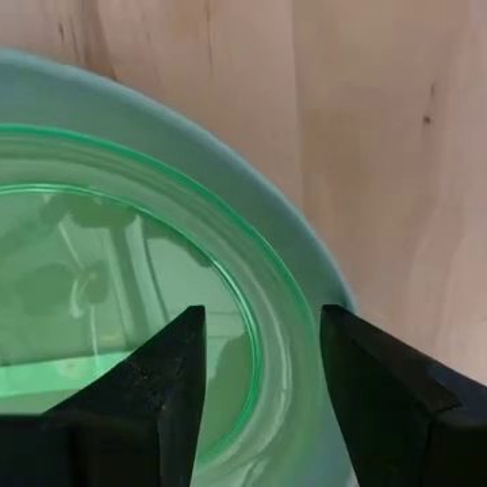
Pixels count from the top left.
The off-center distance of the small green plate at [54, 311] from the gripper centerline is 6.1 cm left.
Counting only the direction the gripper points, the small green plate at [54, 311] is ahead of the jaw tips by 1.8 cm.
